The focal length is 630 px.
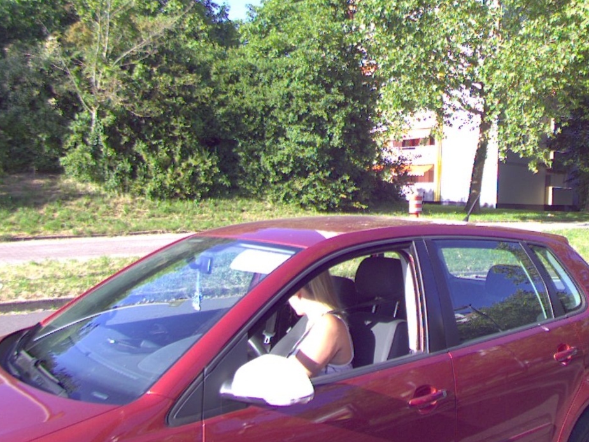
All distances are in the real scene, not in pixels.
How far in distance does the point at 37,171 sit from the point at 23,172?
43 cm

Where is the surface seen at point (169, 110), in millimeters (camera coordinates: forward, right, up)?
(21538, -4116, 3542)

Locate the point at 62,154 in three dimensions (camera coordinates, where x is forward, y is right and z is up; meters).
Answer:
(20.67, -7.23, 2.03)

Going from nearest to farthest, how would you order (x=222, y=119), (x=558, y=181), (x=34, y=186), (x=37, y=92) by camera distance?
(x=34, y=186) → (x=37, y=92) → (x=222, y=119) → (x=558, y=181)

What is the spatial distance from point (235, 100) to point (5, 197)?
781 cm

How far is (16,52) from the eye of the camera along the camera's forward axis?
21.9m

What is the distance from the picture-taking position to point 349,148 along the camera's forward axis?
23.5 m

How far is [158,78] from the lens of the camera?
20.3 metres

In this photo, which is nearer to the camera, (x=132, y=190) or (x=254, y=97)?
(x=132, y=190)

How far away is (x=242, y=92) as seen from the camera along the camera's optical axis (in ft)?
74.3

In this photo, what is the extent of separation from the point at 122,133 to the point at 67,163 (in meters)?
1.86

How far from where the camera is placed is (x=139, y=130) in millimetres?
21074

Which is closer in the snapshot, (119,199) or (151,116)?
(119,199)

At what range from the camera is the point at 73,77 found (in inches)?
779

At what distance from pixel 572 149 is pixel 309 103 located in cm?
2688

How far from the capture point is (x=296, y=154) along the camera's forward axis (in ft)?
74.3

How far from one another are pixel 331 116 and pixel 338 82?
1510 millimetres

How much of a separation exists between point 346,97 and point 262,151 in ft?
14.3

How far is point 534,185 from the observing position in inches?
1836

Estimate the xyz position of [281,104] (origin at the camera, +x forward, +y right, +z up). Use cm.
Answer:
(2250, -44, 399)

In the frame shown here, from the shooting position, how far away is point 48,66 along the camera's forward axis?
20.8 m

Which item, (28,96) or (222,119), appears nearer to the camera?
(28,96)

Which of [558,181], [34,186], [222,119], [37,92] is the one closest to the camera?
[34,186]
